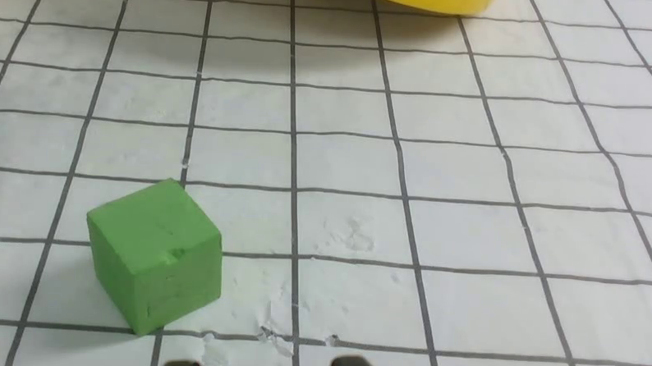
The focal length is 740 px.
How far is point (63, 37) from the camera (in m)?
0.399
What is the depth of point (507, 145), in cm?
34.8
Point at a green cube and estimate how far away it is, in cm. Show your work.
Pixel: (154, 234)
Opposite edges: (128, 195), (187, 312)
Apparent size = sqrt((187 - 128)**2 + (312 - 195)**2) = 131 px
True size ~ 4.6 cm
Depth = focal length * true size / apparent size = 740 * 4.6 / 131 = 26.0 cm
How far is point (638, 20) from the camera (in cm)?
43.9
